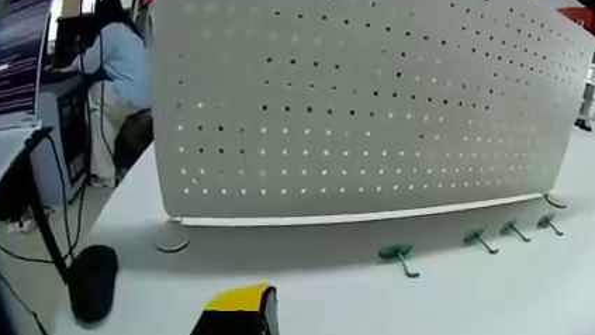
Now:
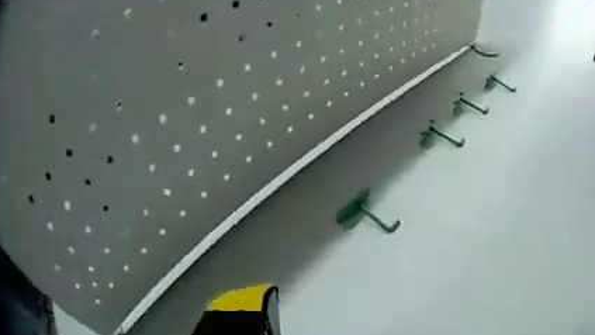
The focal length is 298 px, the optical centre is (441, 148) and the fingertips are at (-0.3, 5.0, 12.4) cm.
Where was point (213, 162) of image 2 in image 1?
[300, 176]
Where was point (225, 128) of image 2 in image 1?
[318, 161]
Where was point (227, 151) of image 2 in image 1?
[312, 176]
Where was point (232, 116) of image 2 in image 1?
[326, 157]
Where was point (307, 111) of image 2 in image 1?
[378, 184]
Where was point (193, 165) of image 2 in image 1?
[287, 169]
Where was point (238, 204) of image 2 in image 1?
[306, 214]
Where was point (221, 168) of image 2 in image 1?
[303, 183]
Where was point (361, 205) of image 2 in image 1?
[399, 253]
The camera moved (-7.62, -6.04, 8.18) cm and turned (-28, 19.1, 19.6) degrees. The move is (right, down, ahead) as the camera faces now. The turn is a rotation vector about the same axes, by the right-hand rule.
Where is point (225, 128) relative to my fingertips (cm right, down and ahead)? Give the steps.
Match in image 1: (318, 161)
Lens distortion: too large to triangulate
Depth by eye ≈ 18.9 cm
Right of the camera ≈ -17.0 cm
Down from the camera ≈ -1.5 cm
From the fingertips = (right, down, depth) - fingertips = (-17.0, -1.5, 18.9) - (-0.3, 5.0, 12.4) = (-16.7, -6.5, 6.5) cm
Between the fingers? no
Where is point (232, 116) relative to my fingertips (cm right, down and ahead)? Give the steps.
Match in image 1: (326, 157)
Lens distortion: too large to triangulate
Depth by eye ≈ 19.1 cm
Right of the camera ≈ -16.4 cm
Down from the camera ≈ -2.5 cm
From the fingertips = (right, down, depth) - fingertips = (-16.4, -2.5, 19.1) - (-0.3, 5.0, 12.4) = (-16.1, -7.5, 6.7) cm
Between the fingers? no
